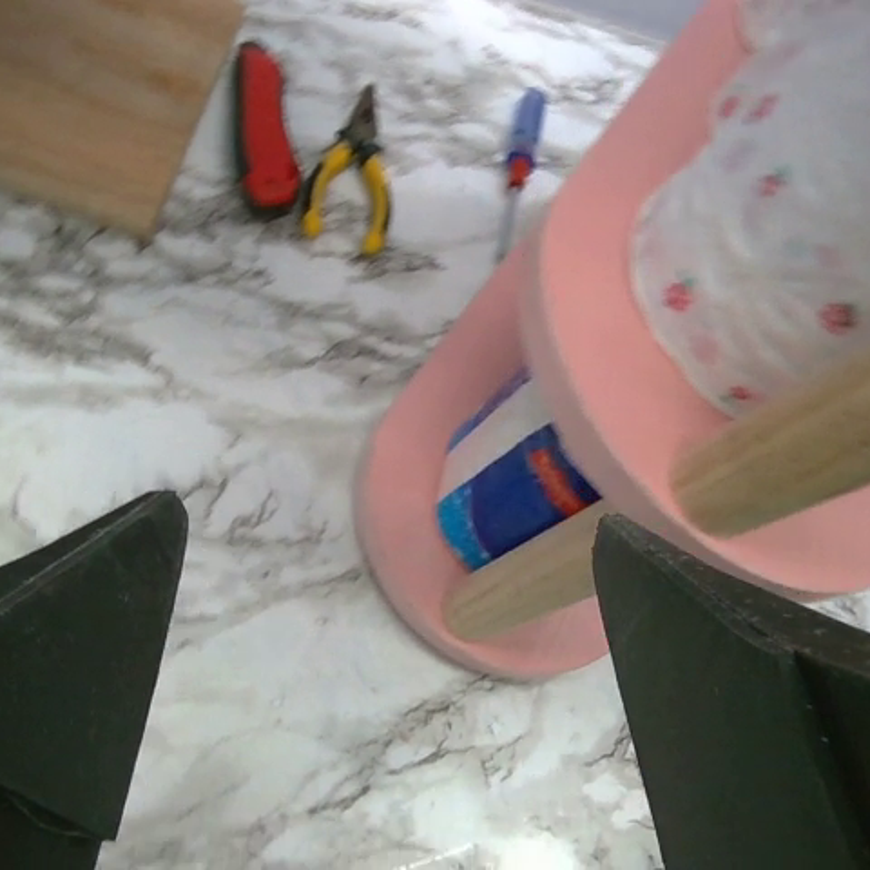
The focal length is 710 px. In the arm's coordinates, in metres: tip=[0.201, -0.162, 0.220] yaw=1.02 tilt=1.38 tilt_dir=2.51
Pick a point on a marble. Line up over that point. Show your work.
Marble: at (33, 367)
Where the gripper would land: (216, 687)
Error right in the image ≈ -0.108 m
Error up in the image ≈ 0.141 m
Image right, in the arm's axes = (cos(yaw), sin(yaw)) = (cos(1.02), sin(1.02)) = (0.523, 0.852)
Image up, in the arm's axes = (-sin(yaw), cos(yaw)) = (-0.852, 0.523)
Move = error right × image right + error up × image up = -0.108 × (0.523, 0.852) + 0.141 × (-0.852, 0.523) = (-0.177, -0.018) m
New position = tip + move = (0.201, -0.162) + (-0.177, -0.018) = (0.024, -0.180) m
Distance to move = √((-0.177)² + (-0.018)²) = 0.178 m
Lined up before moving (within 0.02 m)? 0.178 ≥ 0.02, so no
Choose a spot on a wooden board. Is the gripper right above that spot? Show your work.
Wooden board: at (66, 100)
Where the gripper would land: (216, 687)
Error right in the image ≈ -0.129 m
Error up in the image ≈ 0.307 m
Image right, in the arm's axes = (cos(yaw), sin(yaw)) = (cos(1.02), sin(1.02)) = (0.523, 0.852)
Image up, in the arm's axes = (-sin(yaw), cos(yaw)) = (-0.852, 0.523)
Move = error right × image right + error up × image up = -0.129 × (0.523, 0.852) + 0.307 × (-0.852, 0.523) = (-0.329, 0.051) m
New position = tip + move = (0.201, -0.162) + (-0.329, 0.051) = (-0.128, -0.111) m
Distance to move = √((-0.329)² + 0.051²) = 0.333 m
Lined up (within 0.02 m)? 0.333 ≥ 0.02, so no
